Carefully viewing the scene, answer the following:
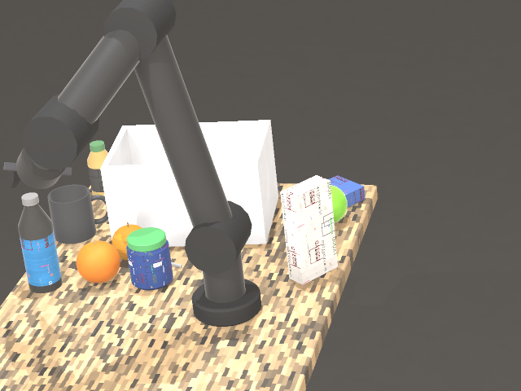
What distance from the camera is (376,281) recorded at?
4.68m

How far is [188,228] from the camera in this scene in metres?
2.95

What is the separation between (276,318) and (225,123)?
0.52m

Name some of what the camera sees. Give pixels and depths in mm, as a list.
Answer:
- bottle (38, 247): 2815 mm
- box (309, 229): 2759 mm

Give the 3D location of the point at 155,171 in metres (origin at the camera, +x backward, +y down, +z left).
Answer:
(-2.907, -0.045, 0.198)

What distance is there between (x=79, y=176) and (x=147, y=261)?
2830 millimetres

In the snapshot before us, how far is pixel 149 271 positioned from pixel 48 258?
19.0 centimetres

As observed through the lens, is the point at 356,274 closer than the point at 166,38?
No

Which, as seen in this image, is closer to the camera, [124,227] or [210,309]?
[210,309]

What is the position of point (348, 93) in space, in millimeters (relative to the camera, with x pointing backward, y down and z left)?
(-6037, -398, -341)

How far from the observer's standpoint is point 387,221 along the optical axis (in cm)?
502.2

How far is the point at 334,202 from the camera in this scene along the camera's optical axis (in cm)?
295.1

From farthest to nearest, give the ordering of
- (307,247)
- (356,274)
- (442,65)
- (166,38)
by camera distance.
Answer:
1. (442,65)
2. (356,274)
3. (307,247)
4. (166,38)

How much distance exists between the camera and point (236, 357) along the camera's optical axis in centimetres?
258.9

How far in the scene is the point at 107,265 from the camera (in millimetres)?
2831

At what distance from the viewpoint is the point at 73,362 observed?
2627 mm

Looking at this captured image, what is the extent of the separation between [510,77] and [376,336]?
1.95m

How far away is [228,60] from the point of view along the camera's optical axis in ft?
21.29
